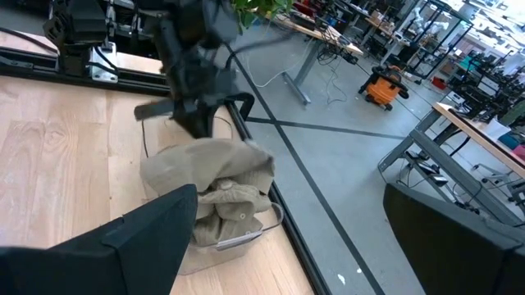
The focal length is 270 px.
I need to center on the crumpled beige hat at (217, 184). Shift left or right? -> Compared with the jaws, the crumpled beige hat at (217, 184) is off to the left.
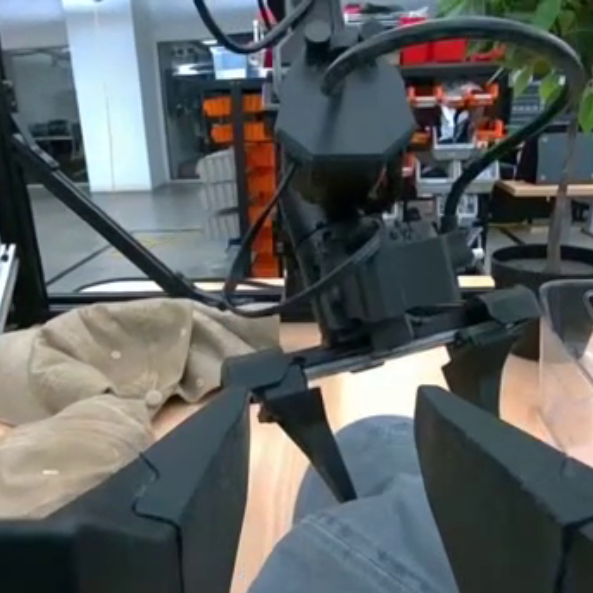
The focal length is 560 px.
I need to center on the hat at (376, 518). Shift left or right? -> Compared with the jaws, the hat at (376, 518) is off to the right.
